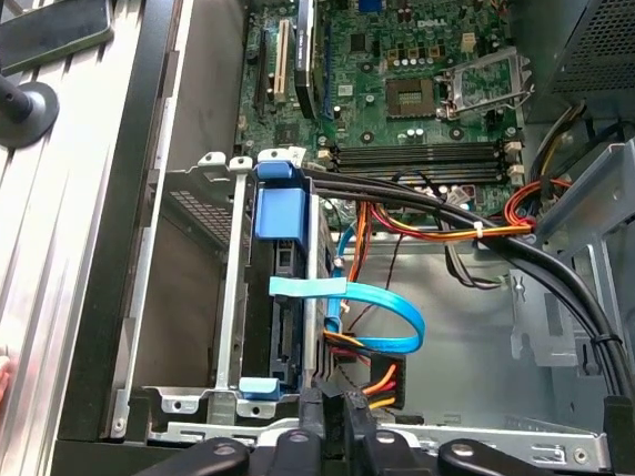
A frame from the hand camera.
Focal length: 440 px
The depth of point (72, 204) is 426 millimetres.
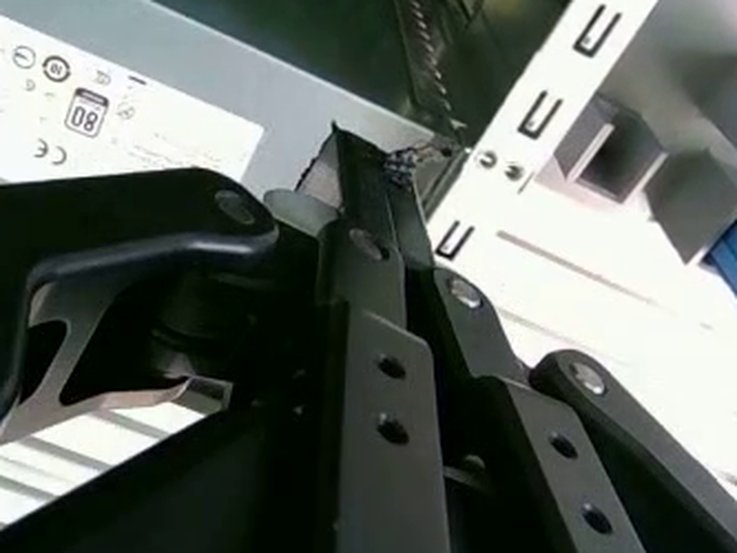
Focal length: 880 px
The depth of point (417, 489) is 78 millimetres.
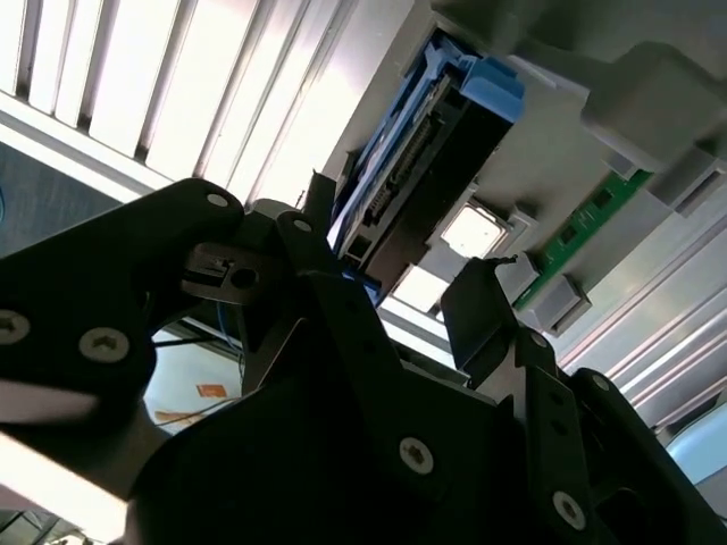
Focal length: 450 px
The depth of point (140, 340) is 66 millimetres.
